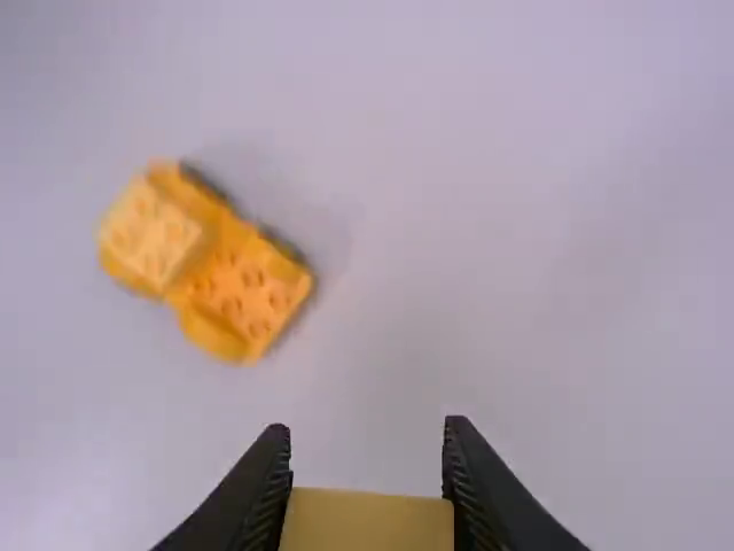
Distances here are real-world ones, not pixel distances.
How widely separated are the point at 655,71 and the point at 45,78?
30.5 cm

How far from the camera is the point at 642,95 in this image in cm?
21.2

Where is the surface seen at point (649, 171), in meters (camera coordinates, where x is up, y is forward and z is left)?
(0.052, 0.212, -0.134)

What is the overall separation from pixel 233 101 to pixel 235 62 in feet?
0.065

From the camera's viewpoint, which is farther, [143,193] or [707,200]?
[707,200]

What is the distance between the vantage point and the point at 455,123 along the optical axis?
0.217 metres

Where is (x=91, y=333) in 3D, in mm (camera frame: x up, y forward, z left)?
(-27, 228, 141)

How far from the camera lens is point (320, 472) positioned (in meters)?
0.219

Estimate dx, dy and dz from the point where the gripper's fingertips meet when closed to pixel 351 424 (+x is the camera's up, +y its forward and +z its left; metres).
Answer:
(-0.035, 0.124, 0.009)

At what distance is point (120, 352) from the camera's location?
226 mm

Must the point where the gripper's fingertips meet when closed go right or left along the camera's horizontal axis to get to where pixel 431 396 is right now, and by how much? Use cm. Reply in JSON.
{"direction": "right", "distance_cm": 3.0}

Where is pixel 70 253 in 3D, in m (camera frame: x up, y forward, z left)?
(0.014, 0.229, 0.153)

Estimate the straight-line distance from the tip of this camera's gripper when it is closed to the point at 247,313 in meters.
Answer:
0.120

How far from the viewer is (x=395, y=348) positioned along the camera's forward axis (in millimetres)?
218

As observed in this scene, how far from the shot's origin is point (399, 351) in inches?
8.57

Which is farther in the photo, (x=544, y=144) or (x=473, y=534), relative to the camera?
(x=544, y=144)

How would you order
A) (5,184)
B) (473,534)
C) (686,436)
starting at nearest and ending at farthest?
1. (473,534)
2. (686,436)
3. (5,184)

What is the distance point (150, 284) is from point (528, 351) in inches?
6.80

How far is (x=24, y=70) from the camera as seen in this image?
231 mm

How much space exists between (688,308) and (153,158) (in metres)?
0.271

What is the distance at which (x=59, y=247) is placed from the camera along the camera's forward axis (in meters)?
0.229

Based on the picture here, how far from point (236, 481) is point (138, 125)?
217 millimetres

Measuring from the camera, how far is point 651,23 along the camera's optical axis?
0.698ft

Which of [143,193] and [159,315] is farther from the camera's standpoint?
[159,315]

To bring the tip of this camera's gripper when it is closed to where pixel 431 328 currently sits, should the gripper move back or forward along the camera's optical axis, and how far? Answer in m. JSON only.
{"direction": "forward", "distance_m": 0.122}

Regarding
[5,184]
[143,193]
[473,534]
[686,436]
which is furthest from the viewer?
[5,184]

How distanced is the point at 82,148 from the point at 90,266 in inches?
2.40
